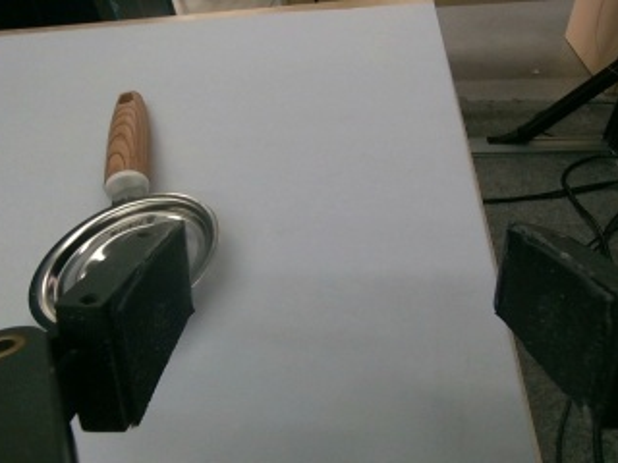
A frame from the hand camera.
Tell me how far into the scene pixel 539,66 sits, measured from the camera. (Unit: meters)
1.616
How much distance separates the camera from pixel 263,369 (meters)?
0.140
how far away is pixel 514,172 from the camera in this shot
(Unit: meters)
1.174
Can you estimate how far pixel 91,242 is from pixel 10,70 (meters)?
0.319
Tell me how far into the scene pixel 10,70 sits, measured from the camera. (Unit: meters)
0.391
